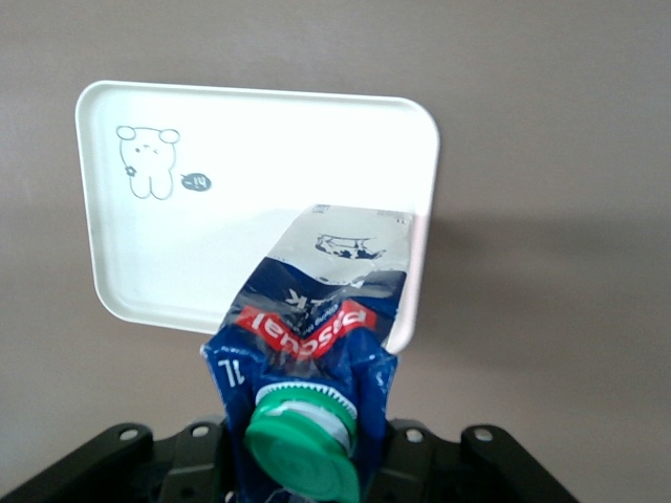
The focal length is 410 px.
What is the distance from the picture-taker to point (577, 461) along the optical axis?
0.372 metres

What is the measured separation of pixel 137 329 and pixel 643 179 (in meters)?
0.466

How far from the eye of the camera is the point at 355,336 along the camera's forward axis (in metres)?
0.110

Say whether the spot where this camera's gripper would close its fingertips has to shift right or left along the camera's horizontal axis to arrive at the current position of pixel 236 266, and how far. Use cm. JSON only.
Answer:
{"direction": "left", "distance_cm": 8.2}

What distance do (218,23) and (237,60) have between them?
3.1cm

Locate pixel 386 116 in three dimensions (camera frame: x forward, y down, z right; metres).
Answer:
(0.310, -0.104, 0.037)

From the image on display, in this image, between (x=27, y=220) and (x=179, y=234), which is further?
(x=27, y=220)

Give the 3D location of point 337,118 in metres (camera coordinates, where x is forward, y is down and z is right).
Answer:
(0.317, -0.105, -0.001)

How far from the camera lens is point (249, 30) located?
316 mm

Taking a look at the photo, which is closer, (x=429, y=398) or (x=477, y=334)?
(x=477, y=334)

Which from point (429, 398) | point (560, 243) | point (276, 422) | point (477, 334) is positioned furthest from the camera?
point (429, 398)

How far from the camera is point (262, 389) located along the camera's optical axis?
0.104 metres

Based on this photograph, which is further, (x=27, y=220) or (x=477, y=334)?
(x=27, y=220)

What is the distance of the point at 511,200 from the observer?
319mm

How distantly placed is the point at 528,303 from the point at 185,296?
0.312 meters

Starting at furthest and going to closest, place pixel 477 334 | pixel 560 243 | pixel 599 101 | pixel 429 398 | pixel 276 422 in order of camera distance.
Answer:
pixel 429 398 > pixel 477 334 > pixel 560 243 > pixel 599 101 > pixel 276 422

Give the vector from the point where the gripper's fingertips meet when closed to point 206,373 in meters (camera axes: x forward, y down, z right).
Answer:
(0.249, 0.063, -0.124)

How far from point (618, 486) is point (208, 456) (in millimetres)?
431

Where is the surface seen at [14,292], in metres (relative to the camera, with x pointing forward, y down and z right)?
(0.425, 0.042, -0.343)

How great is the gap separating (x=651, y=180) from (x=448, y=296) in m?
0.173

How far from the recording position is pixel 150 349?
416 millimetres

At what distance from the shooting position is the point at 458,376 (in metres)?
0.368

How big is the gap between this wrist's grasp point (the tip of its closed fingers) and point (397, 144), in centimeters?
21.5

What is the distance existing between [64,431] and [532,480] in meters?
0.549

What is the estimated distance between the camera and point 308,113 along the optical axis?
1.053ft

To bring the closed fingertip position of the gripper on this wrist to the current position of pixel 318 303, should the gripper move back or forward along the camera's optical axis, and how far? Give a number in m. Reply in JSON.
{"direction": "back", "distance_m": 0.032}

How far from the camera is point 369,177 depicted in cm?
32.4
